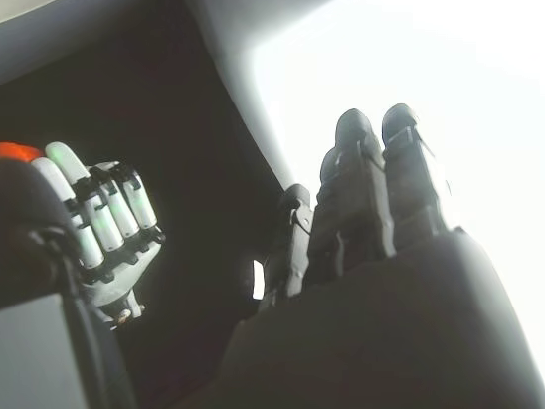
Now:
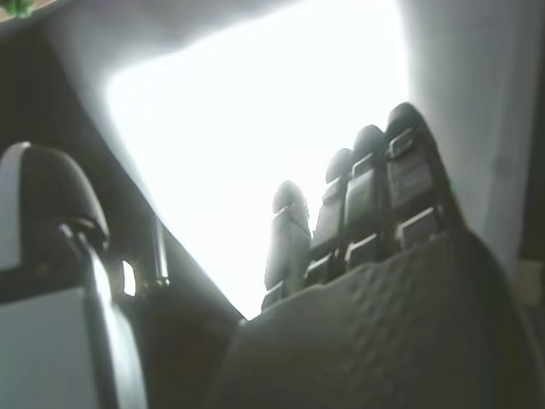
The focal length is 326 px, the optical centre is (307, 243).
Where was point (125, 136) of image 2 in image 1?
[265, 113]
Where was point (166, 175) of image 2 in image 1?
[307, 162]
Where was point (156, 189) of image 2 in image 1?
[294, 177]
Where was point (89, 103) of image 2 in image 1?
[227, 73]
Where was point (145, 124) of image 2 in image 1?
[287, 99]
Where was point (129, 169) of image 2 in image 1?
[267, 151]
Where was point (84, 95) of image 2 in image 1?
[222, 62]
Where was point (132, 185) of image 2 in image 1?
[270, 169]
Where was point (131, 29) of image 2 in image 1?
out of view
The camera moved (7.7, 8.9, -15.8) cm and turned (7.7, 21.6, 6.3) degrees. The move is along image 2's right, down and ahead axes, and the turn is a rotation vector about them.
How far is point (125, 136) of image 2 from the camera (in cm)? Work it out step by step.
Same point in image 1: (265, 113)
Lens distortion: small
Corrected for the turn = (265, 113) rotated by (-7.7, -21.6, -6.3) degrees = (118, 161)
Shift in y = 161 - 136 = 25 px
Pixels from centre = 161 - 243 = -82 px
Depth = (focal length * move down - pixels from centre * move ahead) / shift = (326 * 8.9 - (-82) * (-15.8)) / 25 = (2901.4 - 1295.6) / 25 = 1605.8 / 25 = 64.2 cm
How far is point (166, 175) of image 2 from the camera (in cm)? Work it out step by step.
Same point in image 1: (307, 162)
Lens distortion: small
Corrected for the turn = (307, 162) rotated by (-7.7, -21.6, -6.3) degrees = (172, 211)
Shift in y = 211 - 175 = 36 px
Pixels from centre = 211 - 243 = -32 px
Depth = (focal length * move down - pixels from centre * move ahead) / shift = (326 * 8.9 - (-32) * (-15.8)) / 36 = (2901.4 - 505.6) / 36 = 2395.8 / 36 = 66.6 cm
